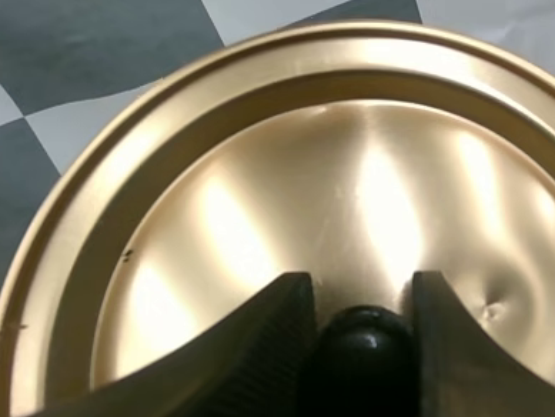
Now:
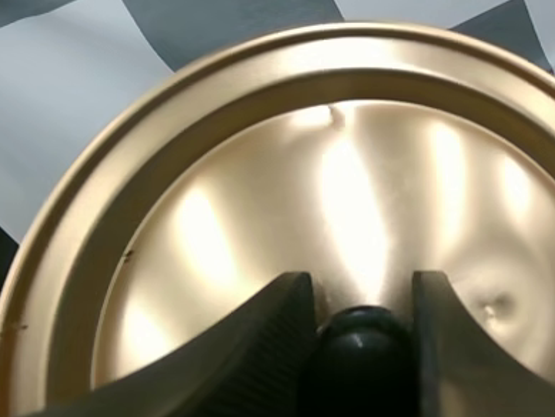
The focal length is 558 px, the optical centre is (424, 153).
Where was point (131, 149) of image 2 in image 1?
moved
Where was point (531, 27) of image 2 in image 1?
[417, 16]
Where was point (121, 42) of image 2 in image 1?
out of view
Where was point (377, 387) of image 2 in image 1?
on the gripper
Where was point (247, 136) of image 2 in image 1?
moved
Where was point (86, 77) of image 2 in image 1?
out of view
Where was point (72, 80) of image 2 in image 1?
out of view
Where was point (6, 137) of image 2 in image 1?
out of view
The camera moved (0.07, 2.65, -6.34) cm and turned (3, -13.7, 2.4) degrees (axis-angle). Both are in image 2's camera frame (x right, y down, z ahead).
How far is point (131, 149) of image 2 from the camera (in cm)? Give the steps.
In image 1: it moved, so can't triangulate
Estimated depth ≈ 14.0 cm
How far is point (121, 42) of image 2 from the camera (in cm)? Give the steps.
In image 1: out of view, so can't triangulate
Estimated depth ≈ 48.1 cm
